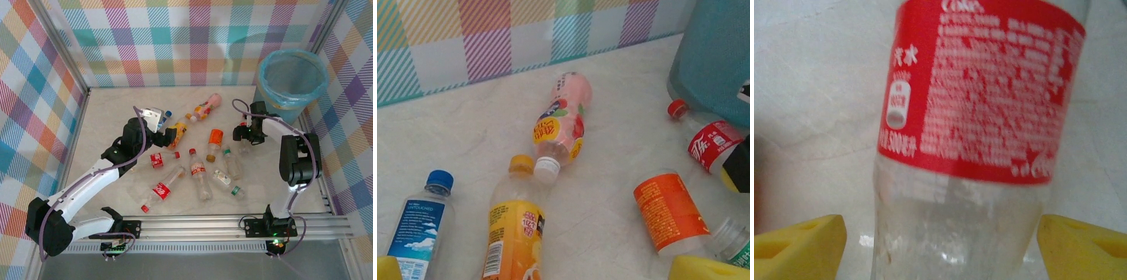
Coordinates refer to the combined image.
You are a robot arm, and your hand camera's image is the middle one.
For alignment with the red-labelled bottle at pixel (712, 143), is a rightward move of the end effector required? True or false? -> True
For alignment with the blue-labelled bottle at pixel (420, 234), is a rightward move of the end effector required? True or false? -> False
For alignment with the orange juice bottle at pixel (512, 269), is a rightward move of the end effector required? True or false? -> False
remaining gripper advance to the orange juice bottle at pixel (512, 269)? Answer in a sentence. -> The gripper's remaining advance to be level with the orange juice bottle at pixel (512, 269) is 13.2cm.
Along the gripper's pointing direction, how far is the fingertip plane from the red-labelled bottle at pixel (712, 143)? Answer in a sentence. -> The along-axis distance from the fingertips to the red-labelled bottle at pixel (712, 143) works out to 31.1cm.
